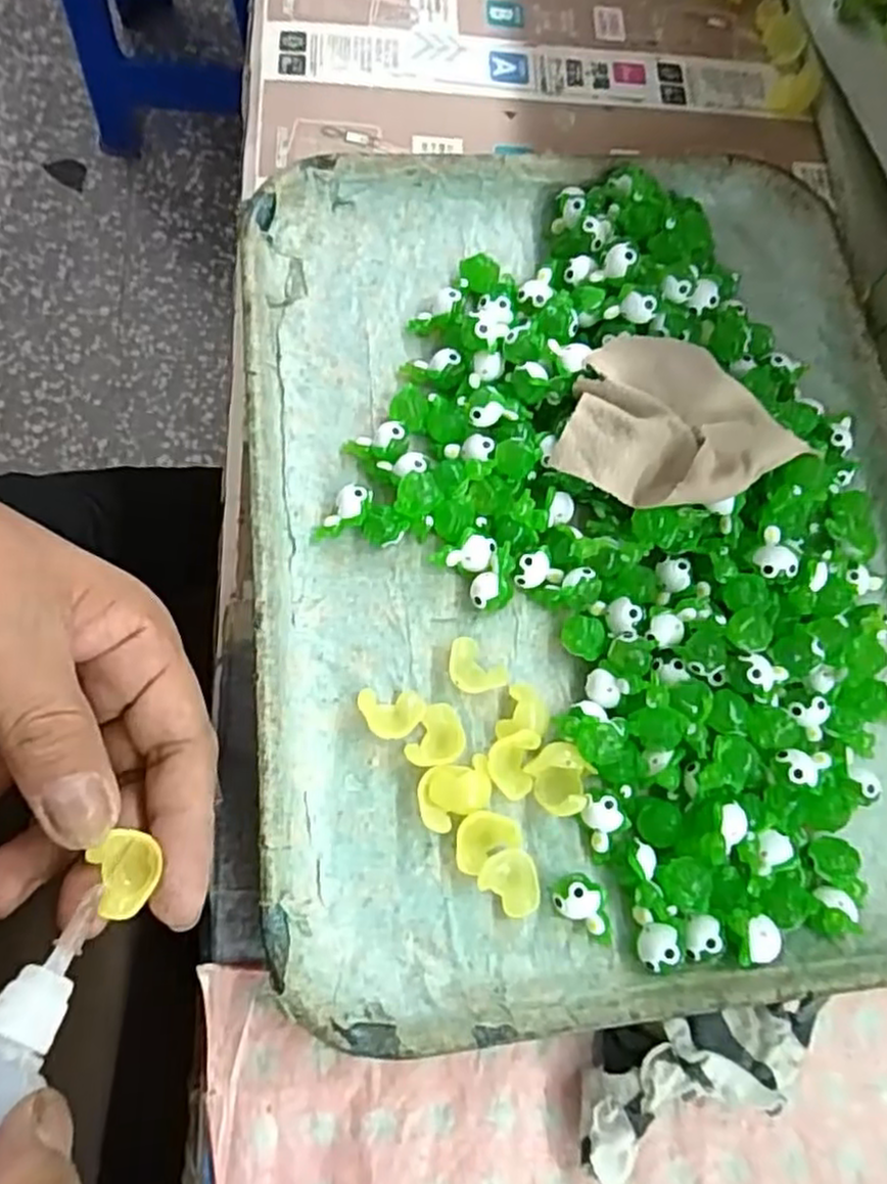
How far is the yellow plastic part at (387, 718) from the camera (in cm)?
26.2
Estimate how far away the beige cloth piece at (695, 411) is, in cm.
27.4
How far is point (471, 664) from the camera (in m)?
0.265
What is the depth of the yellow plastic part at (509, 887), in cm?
24.9
